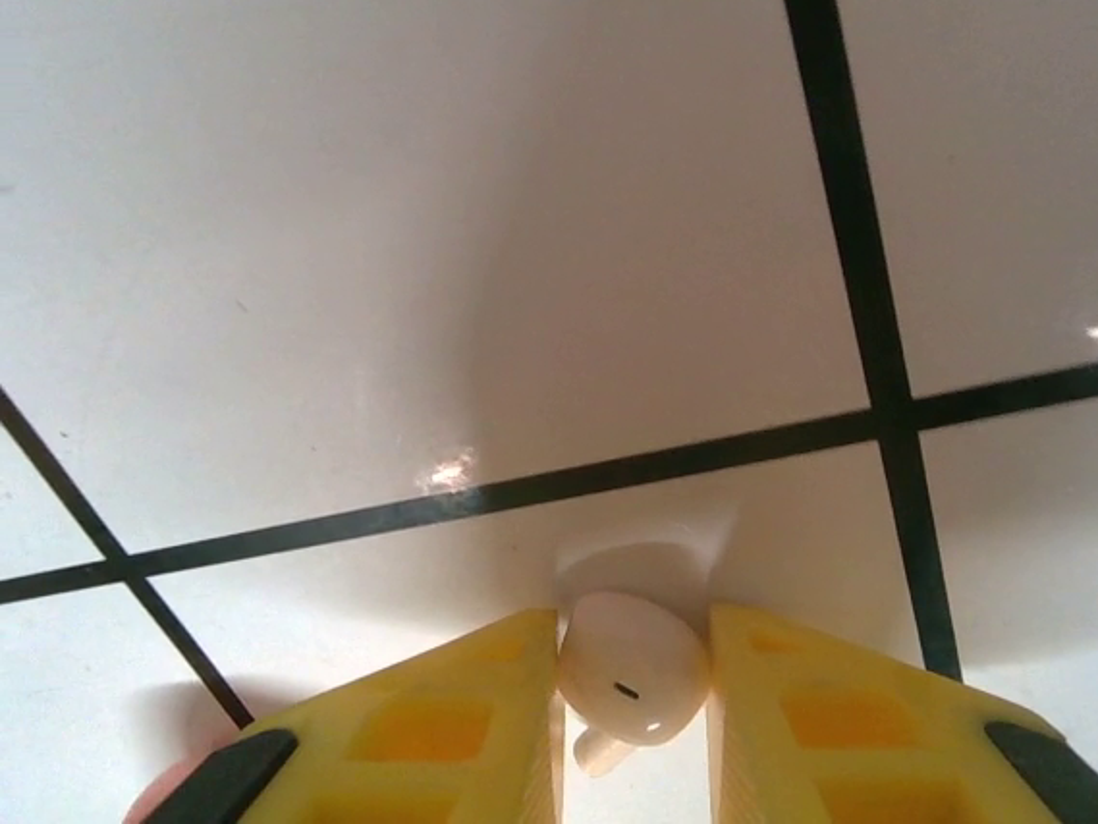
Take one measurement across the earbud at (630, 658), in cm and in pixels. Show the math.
Real size ~ 1.7 cm
Endpoints: (616, 594), (649, 743)
Size in pixels = sqrt((649 - 616)**2 + (743 - 594)**2) = 153 px
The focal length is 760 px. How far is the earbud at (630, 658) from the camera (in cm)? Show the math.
Distance from the camera = focal length * real size / size in pixels = 760 * 1.7 / 153 = 8.4 cm
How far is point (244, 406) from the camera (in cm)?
8.6
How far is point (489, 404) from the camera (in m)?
0.081
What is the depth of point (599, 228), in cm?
7.1
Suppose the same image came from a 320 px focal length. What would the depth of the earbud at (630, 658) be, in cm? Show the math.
Distance from the camera = focal length * real size / size in pixels = 320 * 1.7 / 153 = 3.6 cm
